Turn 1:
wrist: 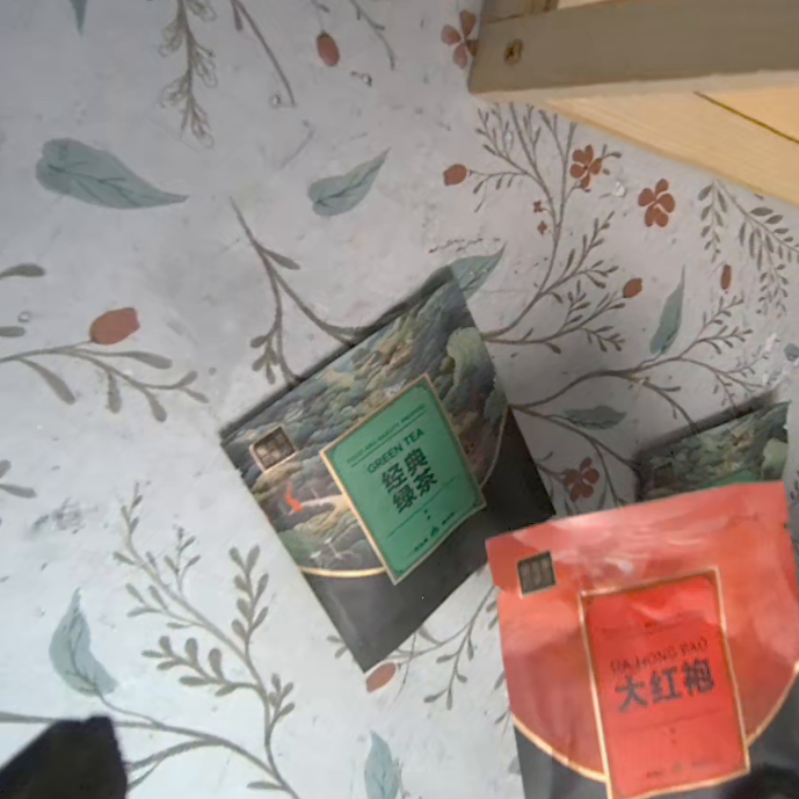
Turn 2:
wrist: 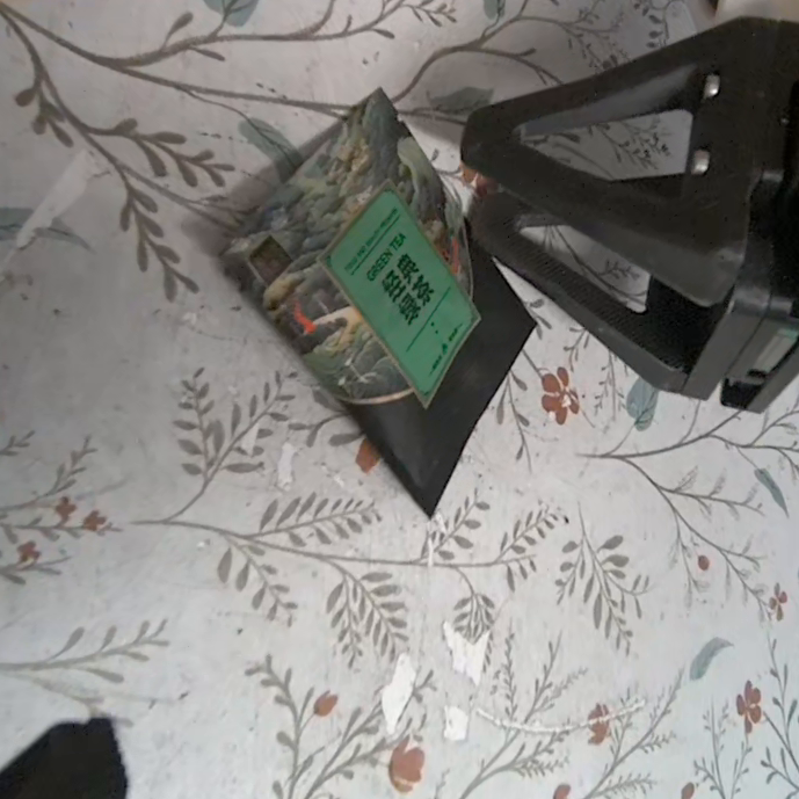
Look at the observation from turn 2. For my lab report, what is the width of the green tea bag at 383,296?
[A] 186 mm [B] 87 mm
B
